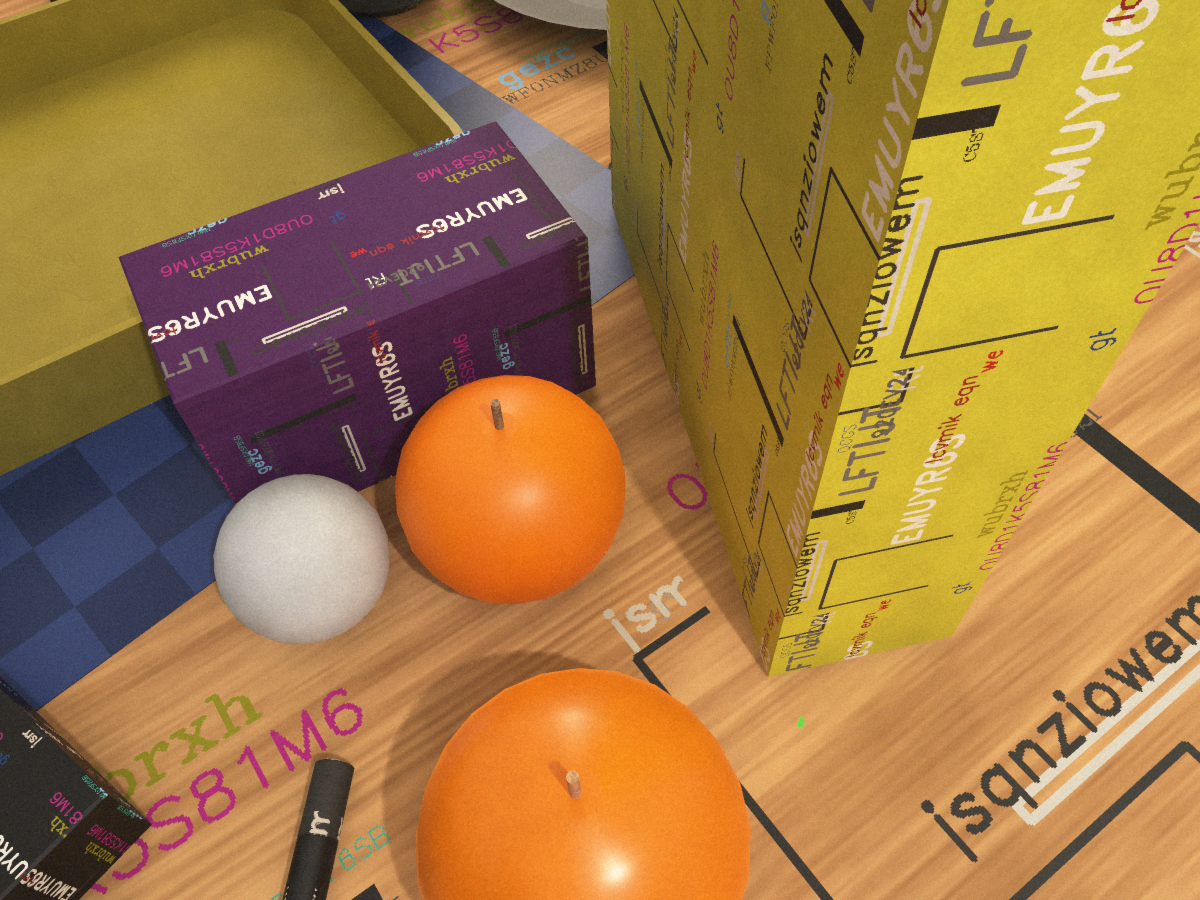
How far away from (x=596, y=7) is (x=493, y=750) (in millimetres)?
381

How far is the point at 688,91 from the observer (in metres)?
0.246

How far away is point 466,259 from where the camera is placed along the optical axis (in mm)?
287

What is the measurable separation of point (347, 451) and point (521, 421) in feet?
0.234

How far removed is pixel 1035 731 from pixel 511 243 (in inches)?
7.85

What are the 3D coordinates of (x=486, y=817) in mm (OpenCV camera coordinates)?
(-23, 74, 202)

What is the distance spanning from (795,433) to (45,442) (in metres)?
0.258

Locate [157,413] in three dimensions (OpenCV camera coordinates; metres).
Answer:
(-0.153, -0.013, 0.348)

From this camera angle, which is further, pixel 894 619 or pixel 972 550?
pixel 894 619

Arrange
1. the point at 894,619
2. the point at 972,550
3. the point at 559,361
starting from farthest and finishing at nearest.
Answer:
the point at 559,361, the point at 894,619, the point at 972,550

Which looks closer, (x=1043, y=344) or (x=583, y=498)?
(x=1043, y=344)

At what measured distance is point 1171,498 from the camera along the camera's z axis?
0.316 metres

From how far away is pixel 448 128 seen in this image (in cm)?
38.0

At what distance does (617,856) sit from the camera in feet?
0.641

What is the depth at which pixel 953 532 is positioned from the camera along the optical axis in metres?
0.235

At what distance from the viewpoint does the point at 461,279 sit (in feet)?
0.927

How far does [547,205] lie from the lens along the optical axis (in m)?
0.299
